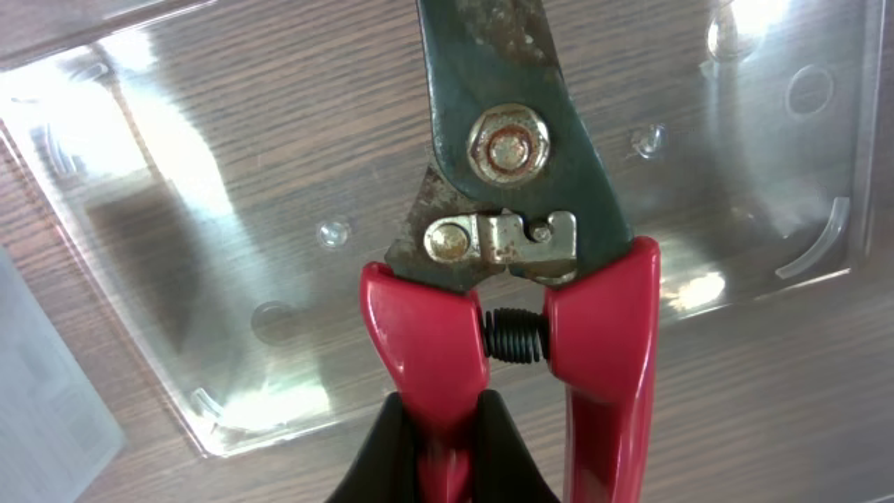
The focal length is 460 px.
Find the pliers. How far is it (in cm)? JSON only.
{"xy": [517, 211], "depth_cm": 7.6}
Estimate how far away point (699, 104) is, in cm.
16.0
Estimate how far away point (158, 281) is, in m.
0.166
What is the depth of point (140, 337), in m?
0.172
